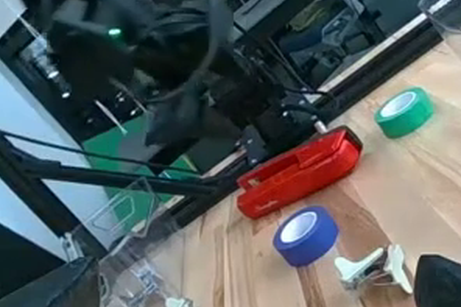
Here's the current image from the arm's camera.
[request] What's the real length of the red stapler, longest dimension in m?
[reply] About 0.171 m
